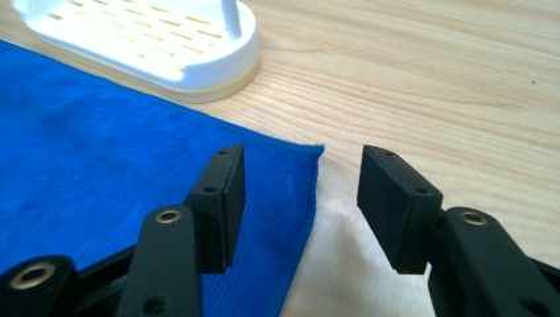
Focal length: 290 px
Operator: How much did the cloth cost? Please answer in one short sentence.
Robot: I can't tell from the photo what the cloth cost.
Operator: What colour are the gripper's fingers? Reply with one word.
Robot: Black
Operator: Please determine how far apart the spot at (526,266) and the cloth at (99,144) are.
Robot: 16.7 centimetres
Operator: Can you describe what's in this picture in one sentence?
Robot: A black two-fingered gripper is positioned around the corner of a blue cloth on a light wooden surface, with a white slotted plastic object behind it.
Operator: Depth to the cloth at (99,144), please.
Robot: 14.5 centimetres
